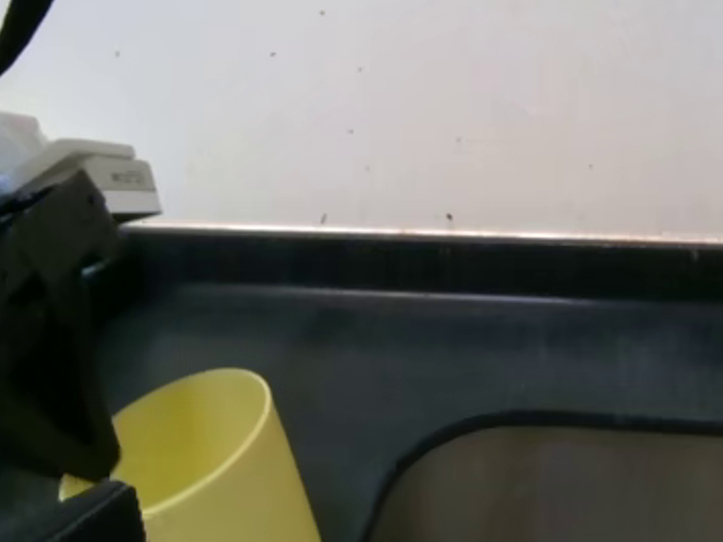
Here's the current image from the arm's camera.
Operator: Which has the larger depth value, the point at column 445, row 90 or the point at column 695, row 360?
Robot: The point at column 445, row 90
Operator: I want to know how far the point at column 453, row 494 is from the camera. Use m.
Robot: About 0.374 m
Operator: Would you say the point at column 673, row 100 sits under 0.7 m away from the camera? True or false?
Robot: True
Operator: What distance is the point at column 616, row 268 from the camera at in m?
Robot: About 0.474 m
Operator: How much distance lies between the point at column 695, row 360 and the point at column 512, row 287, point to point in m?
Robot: About 0.147 m
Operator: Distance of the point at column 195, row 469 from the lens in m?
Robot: About 0.286 m
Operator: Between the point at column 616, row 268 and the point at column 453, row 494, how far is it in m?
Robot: About 0.214 m
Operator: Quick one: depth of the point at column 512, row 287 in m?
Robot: About 0.502 m
